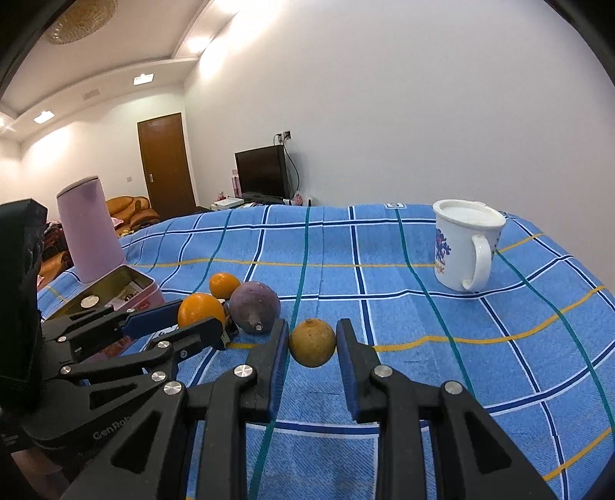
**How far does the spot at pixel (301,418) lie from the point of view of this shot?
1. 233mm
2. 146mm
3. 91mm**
2. 146mm

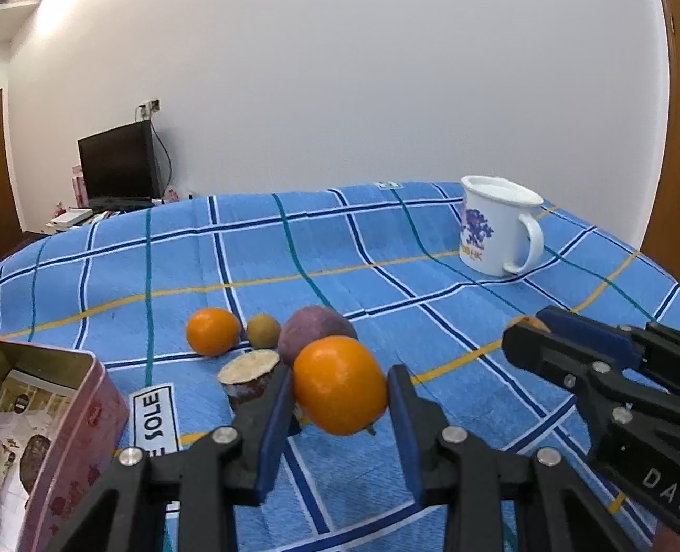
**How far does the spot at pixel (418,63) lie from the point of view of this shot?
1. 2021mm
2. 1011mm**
2. 1011mm

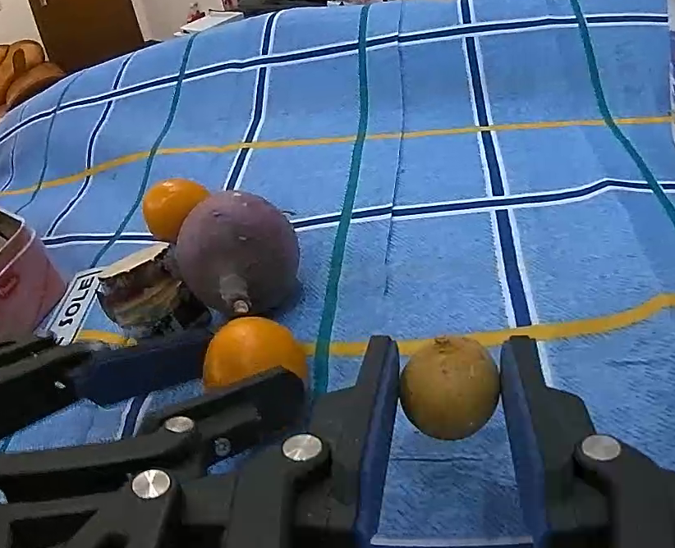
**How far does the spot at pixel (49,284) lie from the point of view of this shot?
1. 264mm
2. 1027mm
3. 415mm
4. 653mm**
1. 264mm

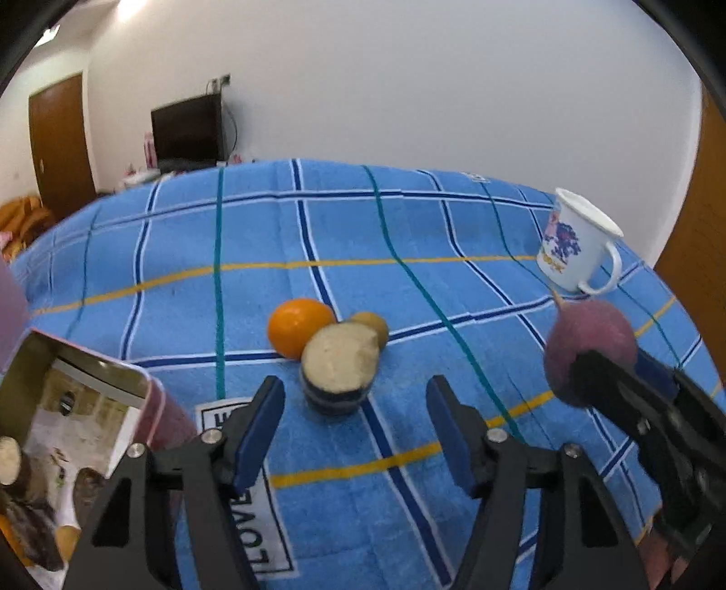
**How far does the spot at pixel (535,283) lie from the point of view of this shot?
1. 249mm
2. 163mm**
1. 249mm

